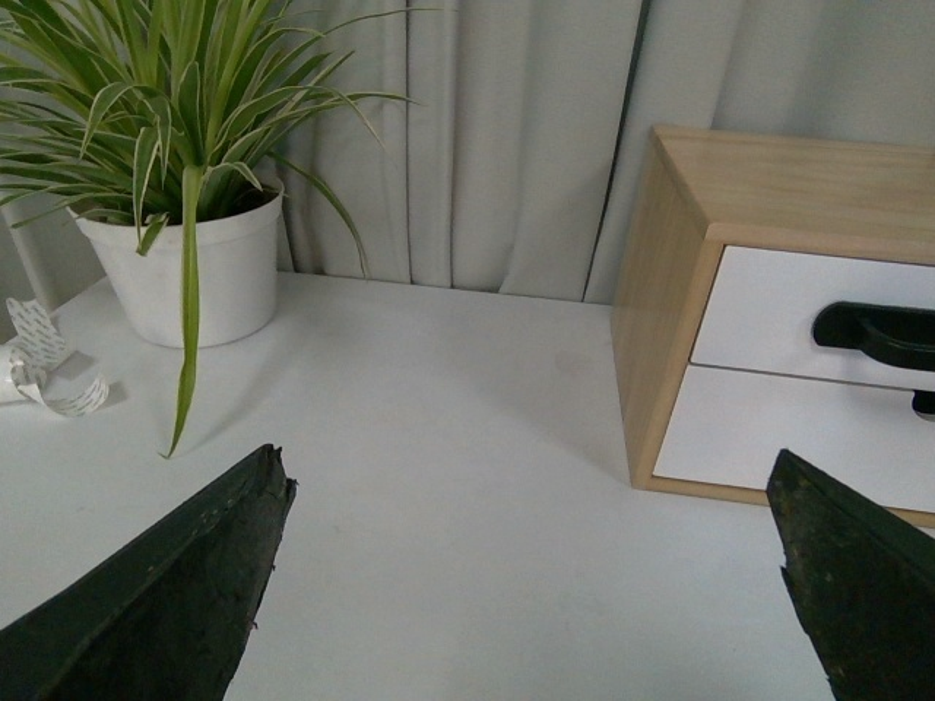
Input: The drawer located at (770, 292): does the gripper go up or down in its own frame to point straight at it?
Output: down
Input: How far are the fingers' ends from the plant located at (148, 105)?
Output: 39.0 centimeters
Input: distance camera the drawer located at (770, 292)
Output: 33.9 centimeters
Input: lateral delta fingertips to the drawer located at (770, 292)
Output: 16.8 centimeters to the right
